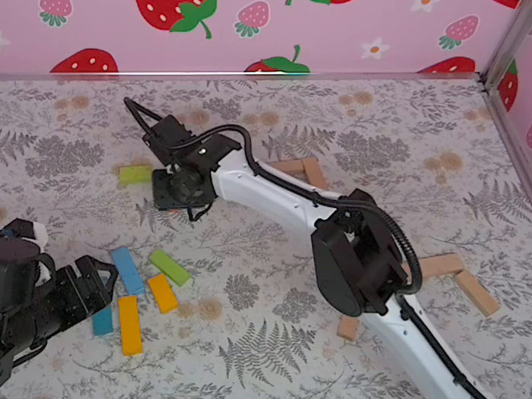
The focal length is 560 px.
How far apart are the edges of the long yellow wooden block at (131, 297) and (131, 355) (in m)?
0.087
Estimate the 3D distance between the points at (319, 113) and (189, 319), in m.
0.518
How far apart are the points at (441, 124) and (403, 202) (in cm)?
22.6
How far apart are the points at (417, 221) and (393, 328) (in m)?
0.406
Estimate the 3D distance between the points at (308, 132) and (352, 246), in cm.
48.5
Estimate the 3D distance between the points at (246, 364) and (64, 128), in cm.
58.4
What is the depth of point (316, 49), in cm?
121.5
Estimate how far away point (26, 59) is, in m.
1.242
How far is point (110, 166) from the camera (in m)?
1.084
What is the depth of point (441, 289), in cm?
92.4
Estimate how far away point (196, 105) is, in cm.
119.0
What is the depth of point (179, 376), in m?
0.839
